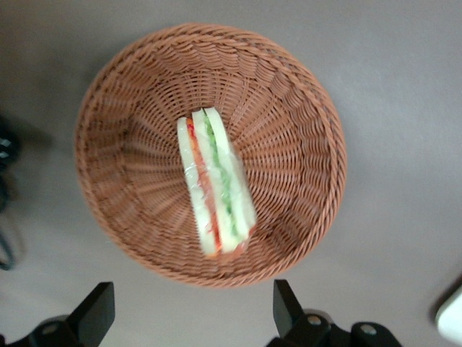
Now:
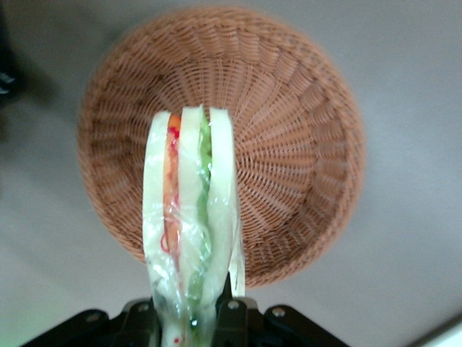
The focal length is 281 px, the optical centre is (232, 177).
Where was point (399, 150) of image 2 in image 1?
[377, 112]
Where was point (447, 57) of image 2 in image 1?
[396, 15]
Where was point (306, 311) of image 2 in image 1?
[332, 286]
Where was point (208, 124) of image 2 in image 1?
moved
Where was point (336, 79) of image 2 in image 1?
[295, 64]
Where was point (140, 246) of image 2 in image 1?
[161, 263]
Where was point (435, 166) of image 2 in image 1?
[415, 119]
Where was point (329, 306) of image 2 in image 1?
[353, 277]
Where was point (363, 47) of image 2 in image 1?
[315, 26]
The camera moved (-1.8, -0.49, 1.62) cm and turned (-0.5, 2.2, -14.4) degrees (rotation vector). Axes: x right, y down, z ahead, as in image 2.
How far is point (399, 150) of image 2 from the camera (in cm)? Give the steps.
Match in image 1: (377, 112)
Lens distortion: small
Without the rotation = (377, 112) rotated by (0.5, -2.2, 14.4) degrees = (375, 147)
Shift in x = 375 - 399 = -24 px
Pixels from centre = 375 - 232 = 143 px
Depth = (focal length × move right - pixels from centre × move ahead) / shift = (281 × (-1.8) - 143 × 1.62) / (-24) = (-505.8 - 231.66) / (-24) = -737.46 / (-24) = 30.7 cm
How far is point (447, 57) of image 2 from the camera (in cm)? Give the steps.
Match in image 1: (396, 15)
Lens distortion: small
Without the rotation = (396, 15) rotated by (0.5, -2.2, 14.4) degrees = (417, 59)
Shift in x = 417 - 447 = -30 px
Pixels from centre = 417 - 232 = 185 px
Depth = (focal length × move right - pixels from centre × move ahead) / shift = (281 × (-1.8) - 185 × 1.62) / (-30) = (-505.8 - 299.7) / (-30) = -805.5 / (-30) = 26.9 cm
